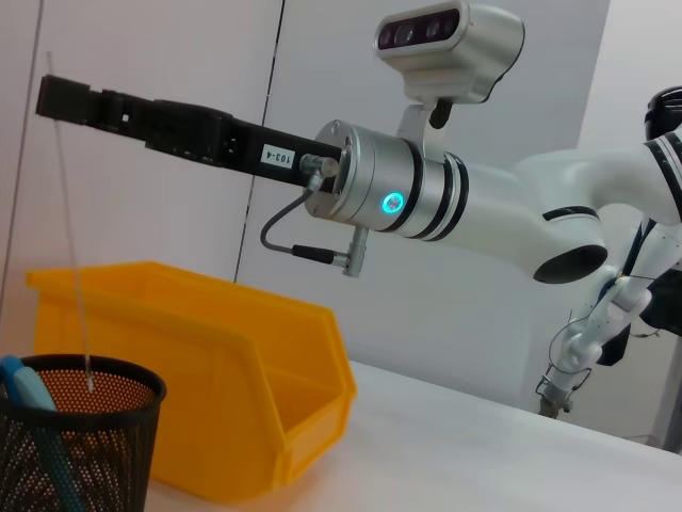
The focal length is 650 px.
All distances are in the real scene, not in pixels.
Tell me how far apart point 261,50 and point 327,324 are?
0.462 m

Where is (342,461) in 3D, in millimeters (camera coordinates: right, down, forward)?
(7, 167, 538)

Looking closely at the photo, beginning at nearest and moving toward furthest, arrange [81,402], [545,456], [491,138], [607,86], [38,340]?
[81,402] < [38,340] < [545,456] < [491,138] < [607,86]

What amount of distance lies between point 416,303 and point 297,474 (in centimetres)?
42.6

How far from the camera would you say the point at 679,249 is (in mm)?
1791

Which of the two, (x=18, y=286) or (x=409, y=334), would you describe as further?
(x=409, y=334)

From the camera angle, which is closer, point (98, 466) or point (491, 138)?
point (98, 466)

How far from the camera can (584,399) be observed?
2.638 m

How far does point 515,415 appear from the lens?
75.0 cm

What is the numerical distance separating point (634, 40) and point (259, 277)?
2.107 meters

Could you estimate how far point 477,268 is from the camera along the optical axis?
2.652ft

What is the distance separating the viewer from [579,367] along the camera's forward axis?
1.942 m

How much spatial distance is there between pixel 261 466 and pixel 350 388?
12.7 centimetres

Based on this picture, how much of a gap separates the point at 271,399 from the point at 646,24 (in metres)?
2.504

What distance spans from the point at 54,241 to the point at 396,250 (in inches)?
16.69

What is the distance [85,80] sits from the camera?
55.4 centimetres

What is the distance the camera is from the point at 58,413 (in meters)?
0.286

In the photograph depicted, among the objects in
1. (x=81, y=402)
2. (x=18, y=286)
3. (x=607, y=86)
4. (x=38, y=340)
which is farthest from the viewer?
(x=607, y=86)

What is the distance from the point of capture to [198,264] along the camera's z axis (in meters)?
0.802

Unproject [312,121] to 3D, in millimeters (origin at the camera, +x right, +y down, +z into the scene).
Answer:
(-29, -184, 865)

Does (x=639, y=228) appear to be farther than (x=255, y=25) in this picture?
Yes

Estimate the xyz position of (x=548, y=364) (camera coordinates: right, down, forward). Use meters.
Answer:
(0.719, 0.354, 2.196)

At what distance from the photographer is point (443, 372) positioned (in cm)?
82.7
